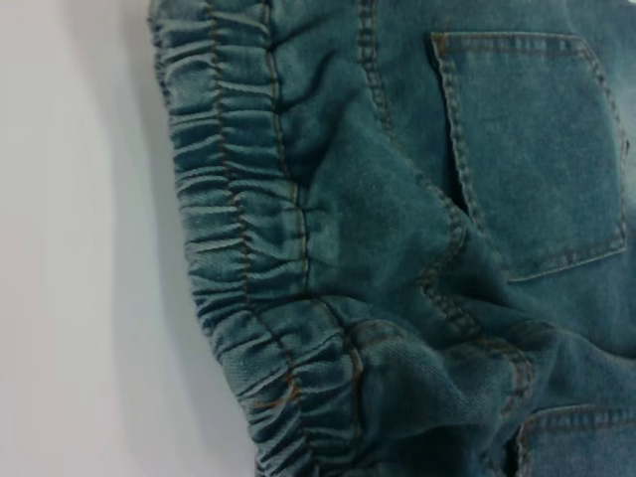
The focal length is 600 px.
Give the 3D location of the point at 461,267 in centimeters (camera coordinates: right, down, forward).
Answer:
(6.0, 1.1, 24.3)

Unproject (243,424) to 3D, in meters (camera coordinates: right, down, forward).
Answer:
(-0.023, 0.063, 0.208)

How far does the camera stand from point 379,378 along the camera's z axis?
0.677 ft

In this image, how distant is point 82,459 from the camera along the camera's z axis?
182 mm

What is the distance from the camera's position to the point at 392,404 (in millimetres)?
208

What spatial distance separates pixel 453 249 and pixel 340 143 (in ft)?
0.20

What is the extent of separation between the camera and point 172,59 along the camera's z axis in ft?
0.67

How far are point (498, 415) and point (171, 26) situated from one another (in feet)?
0.58

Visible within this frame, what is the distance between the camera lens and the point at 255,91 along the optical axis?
214mm

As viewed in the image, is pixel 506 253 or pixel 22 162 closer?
pixel 22 162

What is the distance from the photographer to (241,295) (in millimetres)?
205

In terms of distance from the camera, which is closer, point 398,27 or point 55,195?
point 55,195

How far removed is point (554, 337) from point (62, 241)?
0.608 ft

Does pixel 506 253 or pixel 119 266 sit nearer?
pixel 119 266

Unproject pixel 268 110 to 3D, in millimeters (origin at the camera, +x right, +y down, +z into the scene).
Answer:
(-15, -47, 217)

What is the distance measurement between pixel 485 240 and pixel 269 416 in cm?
11.9

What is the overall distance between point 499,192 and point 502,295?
0.05 m

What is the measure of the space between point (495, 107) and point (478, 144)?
0.069 ft

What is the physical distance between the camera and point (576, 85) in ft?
0.97

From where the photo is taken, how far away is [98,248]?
0.637 feet

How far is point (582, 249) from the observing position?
27.5cm
